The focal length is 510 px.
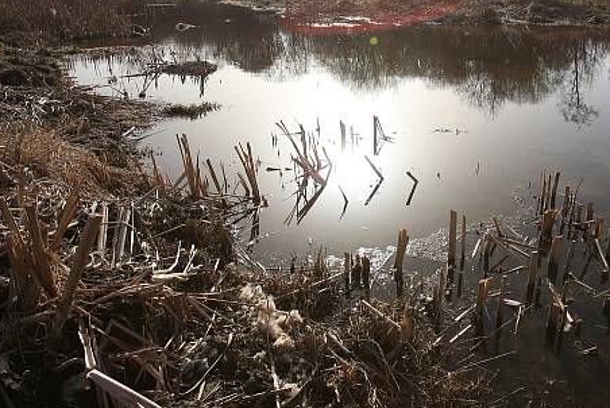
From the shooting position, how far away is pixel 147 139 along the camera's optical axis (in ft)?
36.3

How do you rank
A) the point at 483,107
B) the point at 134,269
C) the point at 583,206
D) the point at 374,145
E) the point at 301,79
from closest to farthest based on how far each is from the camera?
the point at 134,269
the point at 583,206
the point at 374,145
the point at 483,107
the point at 301,79

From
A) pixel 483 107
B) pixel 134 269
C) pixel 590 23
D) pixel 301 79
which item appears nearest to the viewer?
pixel 134 269

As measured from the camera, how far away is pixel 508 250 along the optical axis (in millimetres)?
6411

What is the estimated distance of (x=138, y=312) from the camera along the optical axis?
434 centimetres

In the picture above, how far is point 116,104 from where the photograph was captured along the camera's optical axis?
1310cm

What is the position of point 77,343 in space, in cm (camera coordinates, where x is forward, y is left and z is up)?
(382, 146, -90)

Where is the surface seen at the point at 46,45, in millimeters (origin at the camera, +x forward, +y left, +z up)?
(20828, 9584, 6089)

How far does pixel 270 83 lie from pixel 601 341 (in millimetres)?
12772

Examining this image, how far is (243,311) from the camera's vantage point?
4.95m

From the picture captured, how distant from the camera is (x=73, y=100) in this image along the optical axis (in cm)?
1195

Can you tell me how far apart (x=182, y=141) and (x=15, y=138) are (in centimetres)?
230

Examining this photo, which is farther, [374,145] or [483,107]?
[483,107]

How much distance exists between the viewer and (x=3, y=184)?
5.43 m

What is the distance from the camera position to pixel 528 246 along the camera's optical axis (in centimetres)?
648

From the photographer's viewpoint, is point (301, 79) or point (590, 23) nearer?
point (301, 79)

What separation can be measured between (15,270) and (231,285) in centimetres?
240

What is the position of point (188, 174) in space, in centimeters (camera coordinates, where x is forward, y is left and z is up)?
(734, 153, 42)

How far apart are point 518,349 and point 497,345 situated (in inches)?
8.3

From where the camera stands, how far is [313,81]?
52.3ft

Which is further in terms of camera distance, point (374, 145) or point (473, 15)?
point (473, 15)

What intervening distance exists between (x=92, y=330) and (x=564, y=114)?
11869mm

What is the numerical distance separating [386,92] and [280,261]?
353 inches
